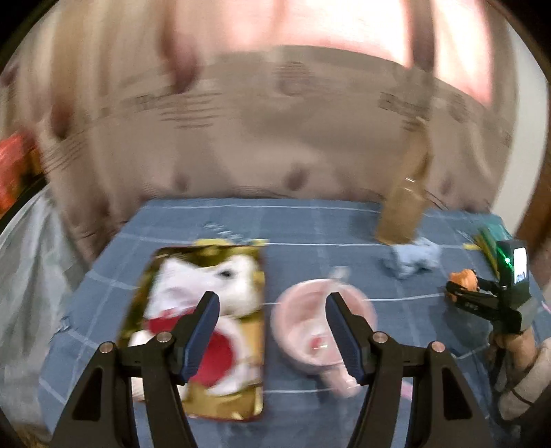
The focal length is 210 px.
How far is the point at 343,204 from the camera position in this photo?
486 mm

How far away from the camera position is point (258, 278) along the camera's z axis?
0.901 feet

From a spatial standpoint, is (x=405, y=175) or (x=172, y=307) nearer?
(x=172, y=307)

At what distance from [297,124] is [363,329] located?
0.42 m

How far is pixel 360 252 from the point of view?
359 millimetres

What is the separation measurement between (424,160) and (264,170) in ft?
1.10

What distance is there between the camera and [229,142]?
420 mm

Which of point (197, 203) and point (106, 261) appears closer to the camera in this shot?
point (106, 261)

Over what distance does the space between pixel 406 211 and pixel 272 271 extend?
259 millimetres

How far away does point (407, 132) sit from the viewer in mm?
365

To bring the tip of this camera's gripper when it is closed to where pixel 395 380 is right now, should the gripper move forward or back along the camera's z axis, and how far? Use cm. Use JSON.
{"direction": "back", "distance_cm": 8.3}

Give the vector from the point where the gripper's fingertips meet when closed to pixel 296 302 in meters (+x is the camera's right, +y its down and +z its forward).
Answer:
(0.027, 0.035, 0.088)

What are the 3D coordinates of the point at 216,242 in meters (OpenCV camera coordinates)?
(-0.105, 0.009, 0.391)

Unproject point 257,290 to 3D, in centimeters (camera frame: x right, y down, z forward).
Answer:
(-1.8, 6.9, 26.9)

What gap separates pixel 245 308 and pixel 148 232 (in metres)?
0.30

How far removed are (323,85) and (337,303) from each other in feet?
1.37

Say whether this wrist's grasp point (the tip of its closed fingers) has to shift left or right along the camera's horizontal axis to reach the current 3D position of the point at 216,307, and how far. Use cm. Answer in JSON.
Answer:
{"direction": "left", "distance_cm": 3.0}

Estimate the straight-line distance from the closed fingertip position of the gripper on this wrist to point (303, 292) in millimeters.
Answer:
101

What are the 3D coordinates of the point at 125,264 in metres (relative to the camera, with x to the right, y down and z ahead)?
(-0.285, 0.053, 0.338)

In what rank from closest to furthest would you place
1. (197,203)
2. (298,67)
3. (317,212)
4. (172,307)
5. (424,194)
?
(172,307)
(424,194)
(298,67)
(317,212)
(197,203)

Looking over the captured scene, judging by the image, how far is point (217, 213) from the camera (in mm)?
465

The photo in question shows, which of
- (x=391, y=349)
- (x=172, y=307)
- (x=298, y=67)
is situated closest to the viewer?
(x=391, y=349)

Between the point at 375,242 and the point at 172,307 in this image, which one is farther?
the point at 375,242

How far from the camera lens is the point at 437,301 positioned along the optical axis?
0.857ft

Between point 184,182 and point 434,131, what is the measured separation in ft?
2.09

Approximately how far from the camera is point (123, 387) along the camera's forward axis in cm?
4.9

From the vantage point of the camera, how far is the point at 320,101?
0.36 meters
